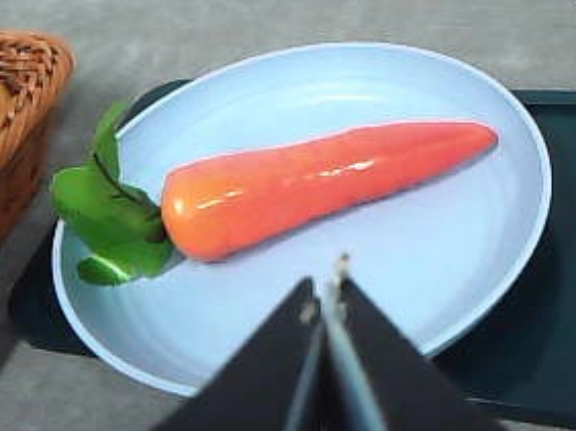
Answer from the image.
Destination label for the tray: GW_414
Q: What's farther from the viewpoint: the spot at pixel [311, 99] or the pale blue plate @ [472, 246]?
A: Between the spot at pixel [311, 99] and the pale blue plate @ [472, 246], the object deeper in the scene is the spot at pixel [311, 99].
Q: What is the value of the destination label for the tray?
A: The destination label for the tray is GW_414.
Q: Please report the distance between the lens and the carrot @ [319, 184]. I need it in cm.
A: The carrot @ [319, 184] lies at roughly 36.8 cm from the camera.
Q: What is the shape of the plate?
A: Oval
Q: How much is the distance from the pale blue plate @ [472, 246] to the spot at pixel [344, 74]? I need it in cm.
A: The straight-line distance between the pale blue plate @ [472, 246] and the spot at pixel [344, 74] is 11.5 cm.
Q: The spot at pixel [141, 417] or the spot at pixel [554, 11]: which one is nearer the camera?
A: In this photo, of the spot at pixel [141, 417] and the spot at pixel [554, 11], the one closer to the camera is the spot at pixel [141, 417].
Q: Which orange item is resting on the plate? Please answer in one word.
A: Carrot
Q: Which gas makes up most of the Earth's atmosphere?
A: Nitrogen
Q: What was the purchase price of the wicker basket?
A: The photo cannot show that.
